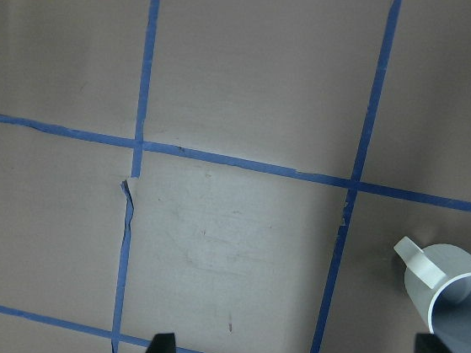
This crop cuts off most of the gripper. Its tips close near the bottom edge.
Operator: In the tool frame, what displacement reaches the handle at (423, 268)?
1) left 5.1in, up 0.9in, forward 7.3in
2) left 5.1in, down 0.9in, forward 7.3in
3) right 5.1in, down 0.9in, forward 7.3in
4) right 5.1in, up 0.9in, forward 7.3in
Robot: 3
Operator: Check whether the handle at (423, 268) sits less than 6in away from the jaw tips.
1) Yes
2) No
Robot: 2
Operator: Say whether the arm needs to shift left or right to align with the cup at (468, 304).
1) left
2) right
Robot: 2
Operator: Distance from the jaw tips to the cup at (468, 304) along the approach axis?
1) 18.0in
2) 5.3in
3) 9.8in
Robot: 3
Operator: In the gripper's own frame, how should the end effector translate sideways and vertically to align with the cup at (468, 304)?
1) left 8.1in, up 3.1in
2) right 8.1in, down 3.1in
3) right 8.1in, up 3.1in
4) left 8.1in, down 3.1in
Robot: 2
